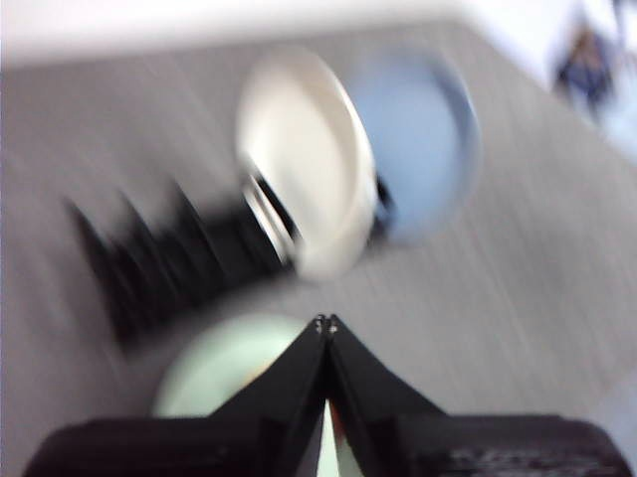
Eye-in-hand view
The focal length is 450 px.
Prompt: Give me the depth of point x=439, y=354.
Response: I'd estimate 0.51 m.

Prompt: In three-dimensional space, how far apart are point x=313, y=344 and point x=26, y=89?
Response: ~0.69 m

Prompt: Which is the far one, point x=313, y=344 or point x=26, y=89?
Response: Point x=26, y=89 is the more distant one.

